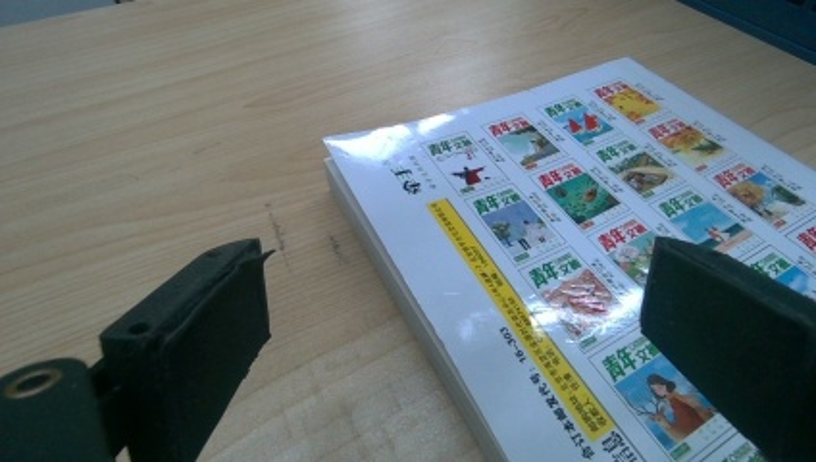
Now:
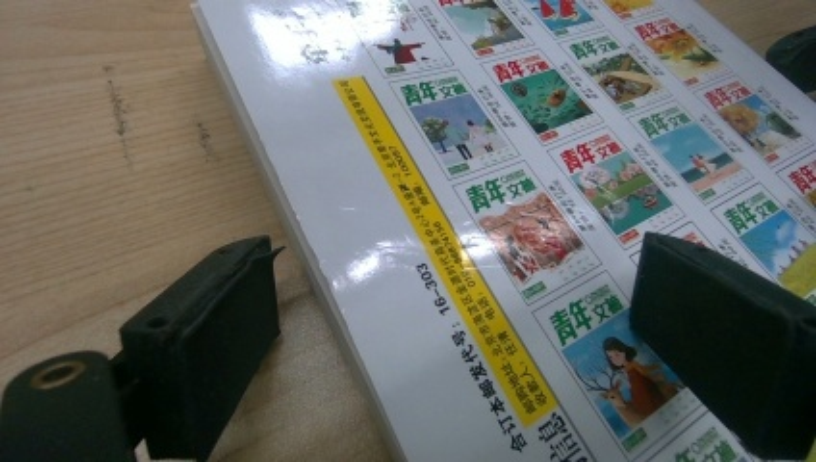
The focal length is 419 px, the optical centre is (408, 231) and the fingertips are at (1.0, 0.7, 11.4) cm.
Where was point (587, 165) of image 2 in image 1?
[620, 244]
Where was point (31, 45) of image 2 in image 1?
[221, 195]
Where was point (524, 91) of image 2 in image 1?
[564, 192]
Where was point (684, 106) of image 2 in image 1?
[696, 189]
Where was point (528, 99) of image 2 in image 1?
[568, 198]
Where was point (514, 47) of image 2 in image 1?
[553, 159]
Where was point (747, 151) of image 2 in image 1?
[756, 220]
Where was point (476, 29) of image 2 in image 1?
[522, 150]
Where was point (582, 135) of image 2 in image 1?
[612, 222]
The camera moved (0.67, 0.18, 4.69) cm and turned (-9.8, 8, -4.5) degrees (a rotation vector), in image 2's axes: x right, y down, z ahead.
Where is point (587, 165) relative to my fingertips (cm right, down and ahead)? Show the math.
Match in image 1: (620, 244)
Lens distortion: small
Corrected for the turn = (620, 244) rotated by (9.8, -8, 4.5) degrees = (553, 187)
Parallax in x = 553 - 587 = -34 px
Pixels from centre = 553 - 408 = 145 px
Depth = (focal length × move right - pixels from centre × move ahead) / parallax = (419 × 0.67 - 145 × 4.69) / (-34) = (280.73 - 680.05) / (-34) = -399.32 / (-34) = 11.7 cm
Right of the camera = (x - centre x) × depth / focal length = (587 - 408) × 11.7 / 419 = 5.0 cm
Down from the camera = (y - centre y) × depth / focal length = (165 - 231) × 11.7 / 419 = -1.8 cm
Offset = (right, down, depth) - fingertips = (5.0, -1.8, 11.7) - (1.0, 0.7, 11.4) = (4.0, -2.5, 0.3) cm
Between the fingers? no
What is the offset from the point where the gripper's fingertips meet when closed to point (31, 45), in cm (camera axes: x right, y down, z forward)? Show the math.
Match in image 1: (221, 195)
Lens distortion: small
Corrected for the turn = (221, 195) rotated by (9.8, -8, 4.5) degrees = (144, 96)
Parallax in x = 144 - 31 = 113 px
Pixels from centre = 144 - 408 = -264 px
Depth = (focal length × move right - pixels from centre × move ahead) / parallax = (419 × 0.67 - (-264) × 4.69) / 113 = (280.73 - (-1238.16)) / 113 = 1518.89 / 113 = 13.4 cm
Right of the camera = (x - centre x) × depth / focal length = (31 - 408) × 13.4 / 419 = -12.1 cm
Down from the camera = (y - centre y) × depth / focal length = (45 - 231) × 13.4 / 419 = -5.9 cm
Offset = (right, down, depth) - fingertips = (-12.1, -5.9, 13.4) - (1.0, 0.7, 11.4) = (-13.1, -6.6, 2.0) cm
Between the fingers? no
